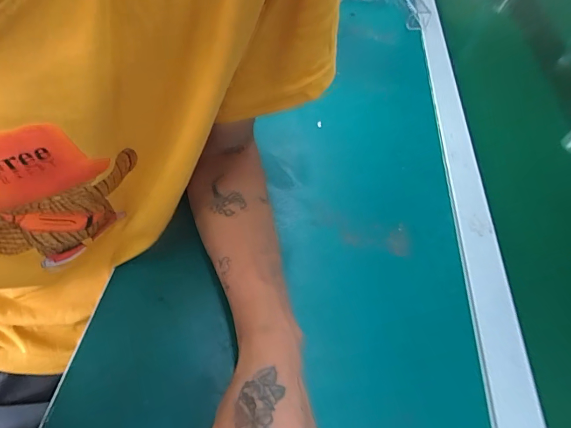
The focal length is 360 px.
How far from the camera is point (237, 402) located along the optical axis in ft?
0.775

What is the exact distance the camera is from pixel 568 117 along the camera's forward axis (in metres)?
0.682

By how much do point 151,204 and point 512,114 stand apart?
0.843 meters

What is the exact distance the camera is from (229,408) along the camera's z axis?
0.240 meters

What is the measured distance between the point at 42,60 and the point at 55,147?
0.051 m

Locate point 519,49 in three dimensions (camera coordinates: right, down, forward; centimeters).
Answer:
(57.9, -41.4, 96.1)

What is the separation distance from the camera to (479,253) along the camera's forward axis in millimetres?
402

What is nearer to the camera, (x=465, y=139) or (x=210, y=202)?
(x=210, y=202)

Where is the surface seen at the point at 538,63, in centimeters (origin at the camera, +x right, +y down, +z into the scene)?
(57.9, -35.1, 89.4)

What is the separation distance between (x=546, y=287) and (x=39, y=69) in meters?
0.888

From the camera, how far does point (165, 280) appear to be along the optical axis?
0.333 meters

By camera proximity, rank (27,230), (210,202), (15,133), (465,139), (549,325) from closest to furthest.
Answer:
(15,133) < (27,230) < (210,202) < (465,139) < (549,325)

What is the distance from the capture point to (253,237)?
0.305m

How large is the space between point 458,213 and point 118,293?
382 mm

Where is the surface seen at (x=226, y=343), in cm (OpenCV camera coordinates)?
(-5.4, 11.4, 31.0)

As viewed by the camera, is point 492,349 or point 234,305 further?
point 492,349

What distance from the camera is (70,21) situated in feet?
0.519

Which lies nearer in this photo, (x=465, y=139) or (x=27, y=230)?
(x=27, y=230)

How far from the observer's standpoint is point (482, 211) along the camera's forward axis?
1.446 feet

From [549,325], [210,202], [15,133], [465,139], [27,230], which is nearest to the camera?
[15,133]

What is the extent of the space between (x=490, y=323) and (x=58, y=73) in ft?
1.299

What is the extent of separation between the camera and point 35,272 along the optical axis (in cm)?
29.6

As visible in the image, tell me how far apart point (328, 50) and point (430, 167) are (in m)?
0.267
